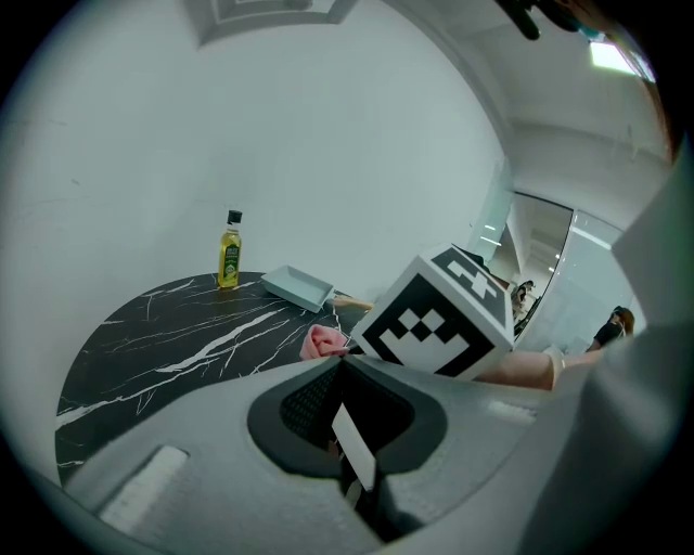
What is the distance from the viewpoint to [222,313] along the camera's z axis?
1.031ft

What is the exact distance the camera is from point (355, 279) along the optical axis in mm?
1044

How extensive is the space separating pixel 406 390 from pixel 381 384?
0.48 inches

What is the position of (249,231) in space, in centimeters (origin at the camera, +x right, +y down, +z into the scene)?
(-41.8, -19.4, 66.8)

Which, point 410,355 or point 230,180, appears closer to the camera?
point 410,355

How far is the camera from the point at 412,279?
0.076 metres

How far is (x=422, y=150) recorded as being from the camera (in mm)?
809

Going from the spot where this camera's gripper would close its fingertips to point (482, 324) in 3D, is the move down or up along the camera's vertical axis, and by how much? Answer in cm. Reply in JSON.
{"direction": "up", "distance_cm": 3.2}

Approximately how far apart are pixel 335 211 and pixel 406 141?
1.961 ft

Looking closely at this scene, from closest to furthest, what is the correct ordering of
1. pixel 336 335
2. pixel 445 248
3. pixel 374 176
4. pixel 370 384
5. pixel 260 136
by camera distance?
pixel 370 384
pixel 445 248
pixel 336 335
pixel 260 136
pixel 374 176

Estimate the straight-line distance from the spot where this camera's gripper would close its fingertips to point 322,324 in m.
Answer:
0.325

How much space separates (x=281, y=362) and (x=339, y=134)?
0.885m

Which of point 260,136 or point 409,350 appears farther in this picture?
point 260,136

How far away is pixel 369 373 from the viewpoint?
7.9cm

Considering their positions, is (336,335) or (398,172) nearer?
(336,335)

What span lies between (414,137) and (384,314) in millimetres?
1140

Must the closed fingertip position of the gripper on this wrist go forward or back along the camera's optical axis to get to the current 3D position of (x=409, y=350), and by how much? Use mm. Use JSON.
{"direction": "back", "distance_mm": 33}

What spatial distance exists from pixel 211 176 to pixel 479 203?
211.7cm

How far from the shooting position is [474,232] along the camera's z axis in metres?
1.482

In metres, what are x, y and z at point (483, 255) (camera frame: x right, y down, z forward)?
(1.858, -0.256, 1.778)

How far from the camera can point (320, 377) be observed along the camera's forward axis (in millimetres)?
79

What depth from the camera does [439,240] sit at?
125.2 centimetres

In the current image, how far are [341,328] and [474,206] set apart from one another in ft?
5.746

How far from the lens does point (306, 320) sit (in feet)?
1.349

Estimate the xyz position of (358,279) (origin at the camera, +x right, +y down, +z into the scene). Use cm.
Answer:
(10.0, 3.0, 105.7)

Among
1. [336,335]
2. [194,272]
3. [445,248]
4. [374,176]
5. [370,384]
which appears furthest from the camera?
[374,176]

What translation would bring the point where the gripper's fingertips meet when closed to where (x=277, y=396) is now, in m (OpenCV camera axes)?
(-0.036, -0.001, -0.052)
